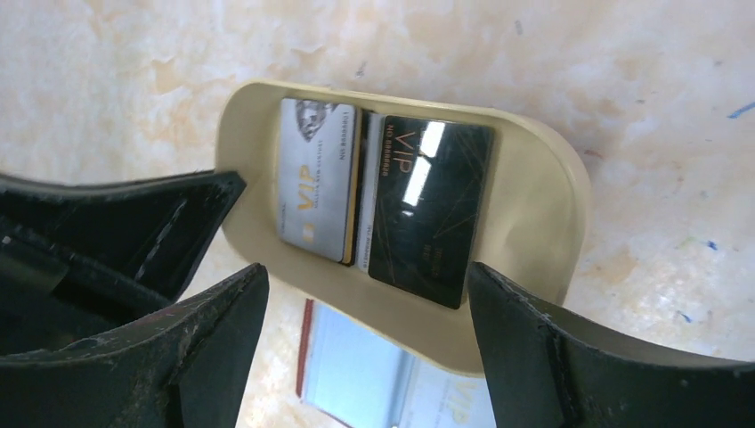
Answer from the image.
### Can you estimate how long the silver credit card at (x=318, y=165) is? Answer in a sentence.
I'd guess 8.4 cm.

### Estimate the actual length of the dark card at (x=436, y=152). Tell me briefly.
Roughly 8.4 cm at its longest.

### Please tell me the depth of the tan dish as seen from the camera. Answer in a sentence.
That's 16.2 cm.

